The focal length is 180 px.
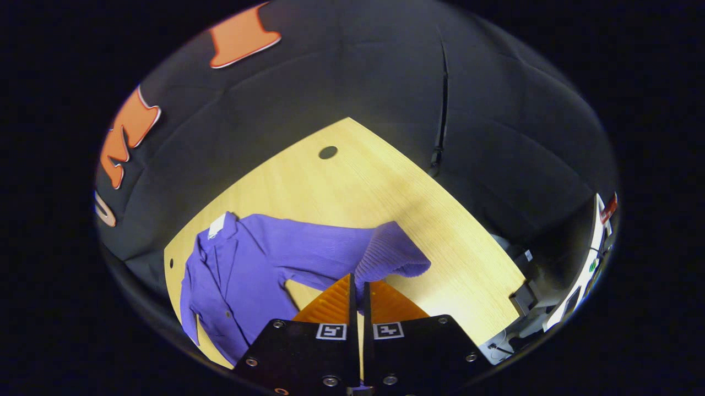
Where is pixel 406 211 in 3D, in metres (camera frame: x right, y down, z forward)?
(0.092, 0.017, 0.301)

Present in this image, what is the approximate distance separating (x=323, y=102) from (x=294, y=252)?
0.443 metres

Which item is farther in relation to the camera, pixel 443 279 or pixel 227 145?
pixel 227 145

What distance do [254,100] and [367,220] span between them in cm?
41.1

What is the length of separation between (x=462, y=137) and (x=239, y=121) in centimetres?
82.1

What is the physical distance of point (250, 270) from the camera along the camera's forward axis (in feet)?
0.974

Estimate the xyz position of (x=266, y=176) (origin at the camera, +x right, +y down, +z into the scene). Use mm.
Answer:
(-253, -87, 466)

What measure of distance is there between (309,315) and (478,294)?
263 millimetres

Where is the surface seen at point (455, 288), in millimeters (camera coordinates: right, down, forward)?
(154, 148, 208)

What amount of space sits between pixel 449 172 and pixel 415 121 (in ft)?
1.416

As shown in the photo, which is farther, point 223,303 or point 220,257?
point 220,257

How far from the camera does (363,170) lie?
381 mm

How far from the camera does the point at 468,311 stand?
0.584ft

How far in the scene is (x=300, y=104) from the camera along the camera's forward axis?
0.391 metres

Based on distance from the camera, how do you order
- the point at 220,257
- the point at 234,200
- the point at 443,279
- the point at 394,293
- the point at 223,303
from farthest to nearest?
the point at 234,200 → the point at 220,257 → the point at 223,303 → the point at 443,279 → the point at 394,293

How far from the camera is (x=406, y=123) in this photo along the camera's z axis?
58.5 cm

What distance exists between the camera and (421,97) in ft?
1.562

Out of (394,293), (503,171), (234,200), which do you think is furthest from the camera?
(503,171)

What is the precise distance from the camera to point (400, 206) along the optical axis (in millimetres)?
309

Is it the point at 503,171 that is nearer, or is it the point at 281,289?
the point at 281,289

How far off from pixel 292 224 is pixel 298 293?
0.159m

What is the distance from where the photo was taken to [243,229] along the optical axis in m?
0.363

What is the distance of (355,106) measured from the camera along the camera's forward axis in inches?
18.61
